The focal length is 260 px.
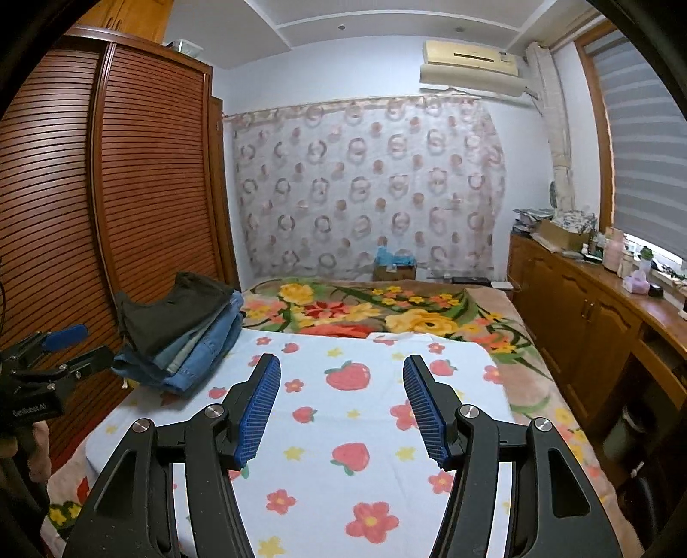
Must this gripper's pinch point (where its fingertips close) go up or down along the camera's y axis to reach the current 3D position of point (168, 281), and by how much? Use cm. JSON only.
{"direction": "up", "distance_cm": 9.8}

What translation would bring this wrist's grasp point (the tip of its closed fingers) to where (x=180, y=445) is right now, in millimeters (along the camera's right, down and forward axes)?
(-52, 11, -65)

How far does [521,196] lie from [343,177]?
1.465 m

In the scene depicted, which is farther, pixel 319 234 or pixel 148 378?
pixel 319 234

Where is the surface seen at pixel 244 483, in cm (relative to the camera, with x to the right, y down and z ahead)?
(-12.2, 23.7, 26.6)

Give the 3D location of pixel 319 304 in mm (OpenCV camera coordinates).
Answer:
(-113, 44, 1371)

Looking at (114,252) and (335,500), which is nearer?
(335,500)

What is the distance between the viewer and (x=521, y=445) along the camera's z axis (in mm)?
64

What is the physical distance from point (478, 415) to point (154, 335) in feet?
1.386

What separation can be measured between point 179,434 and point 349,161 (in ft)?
7.137

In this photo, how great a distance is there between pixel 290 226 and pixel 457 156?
1.508 meters

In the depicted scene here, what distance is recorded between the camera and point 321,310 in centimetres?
131.2

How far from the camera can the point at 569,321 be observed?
112.5cm

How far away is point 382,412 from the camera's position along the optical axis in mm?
379

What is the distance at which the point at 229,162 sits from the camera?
209.9cm

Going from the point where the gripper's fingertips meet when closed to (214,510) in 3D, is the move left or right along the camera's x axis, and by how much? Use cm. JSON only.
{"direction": "left", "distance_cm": 3.2}

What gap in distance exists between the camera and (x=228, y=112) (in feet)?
6.278

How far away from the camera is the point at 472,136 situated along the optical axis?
1653 mm

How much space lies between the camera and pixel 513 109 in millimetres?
1457

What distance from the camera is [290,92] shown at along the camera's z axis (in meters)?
1.771

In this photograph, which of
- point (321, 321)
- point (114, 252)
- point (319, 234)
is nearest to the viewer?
point (114, 252)

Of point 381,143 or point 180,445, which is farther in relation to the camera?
point 381,143

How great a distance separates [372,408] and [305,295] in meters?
1.105

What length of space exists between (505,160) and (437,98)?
721 millimetres

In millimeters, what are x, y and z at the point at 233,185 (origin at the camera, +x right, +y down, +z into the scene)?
(-988, -1007, 2194)

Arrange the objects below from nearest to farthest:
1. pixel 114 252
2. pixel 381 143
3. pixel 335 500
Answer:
pixel 335 500, pixel 114 252, pixel 381 143

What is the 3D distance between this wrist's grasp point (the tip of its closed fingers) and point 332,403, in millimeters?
308
